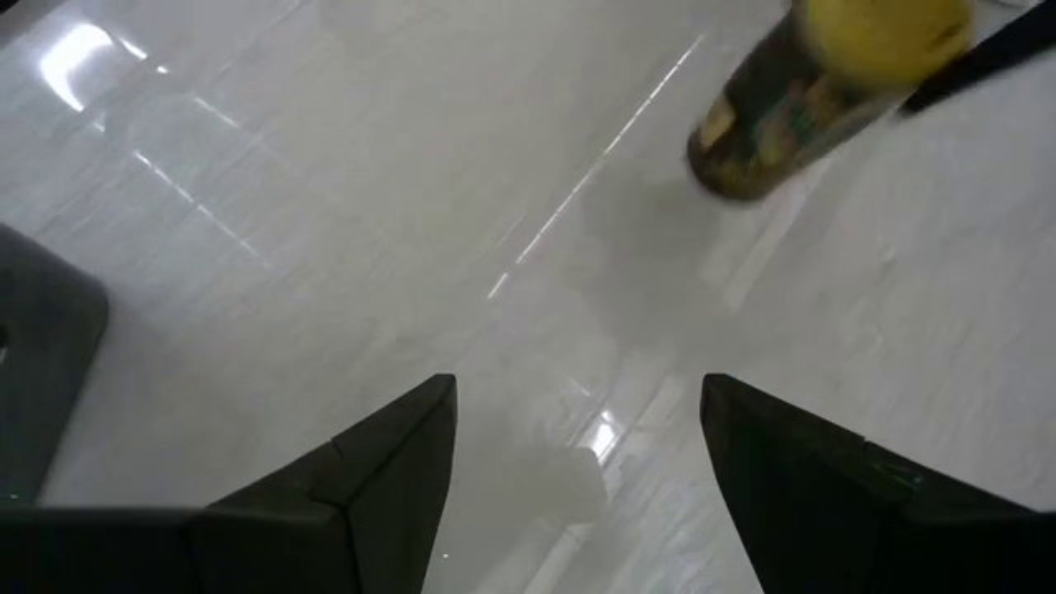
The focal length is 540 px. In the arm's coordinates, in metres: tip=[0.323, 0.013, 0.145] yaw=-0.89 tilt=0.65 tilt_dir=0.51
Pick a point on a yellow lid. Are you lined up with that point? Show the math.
Yellow lid: at (885, 42)
Going straight down, the gripper lands at: (516, 432)
Gap right in the image ~ 0.096 m
Gap up in the image ~ 0.106 m
Image right, in the arm's axes = (cos(yaw), sin(yaw)) = (cos(-0.89), sin(-0.89)) = (0.629, -0.777)
Image up, in the arm's axes = (-sin(yaw), cos(yaw)) = (0.777, 0.629)
Move = gap right * image right + gap up * image up = 0.096 * (0.629, -0.777) + 0.106 * (0.777, 0.629) = (0.143, -0.008) m
New position = tip + move = (0.323, 0.013) + (0.143, -0.008) = (0.466, 0.005) m
Length of the move = sqrt(0.143**2 + (-0.008)**2) = 0.143 m
Lined up (within 0.02 m)? 0.143 >= 0.02, so no
